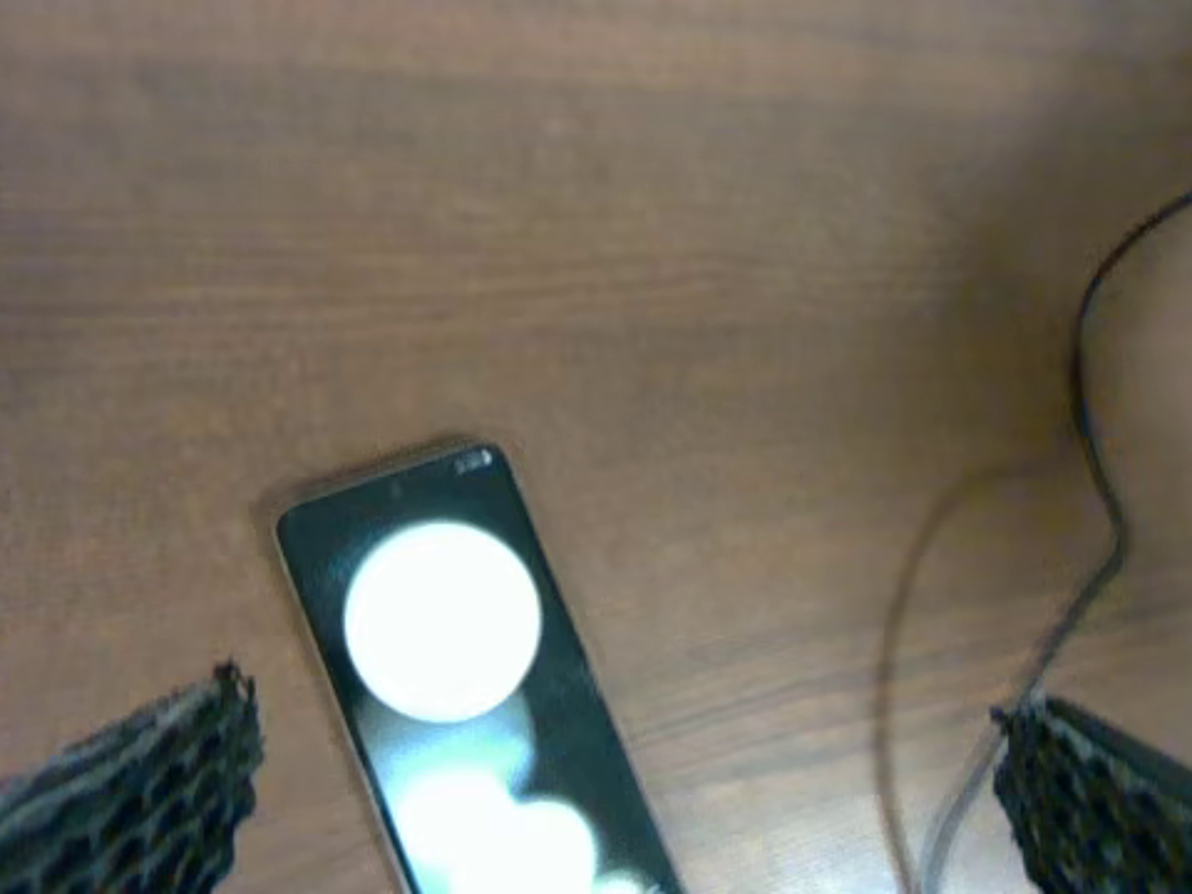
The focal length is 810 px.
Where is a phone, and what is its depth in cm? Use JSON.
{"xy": [510, 803], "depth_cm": 22.8}
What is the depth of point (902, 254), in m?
0.356
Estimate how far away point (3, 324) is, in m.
0.221
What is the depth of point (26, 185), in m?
0.233
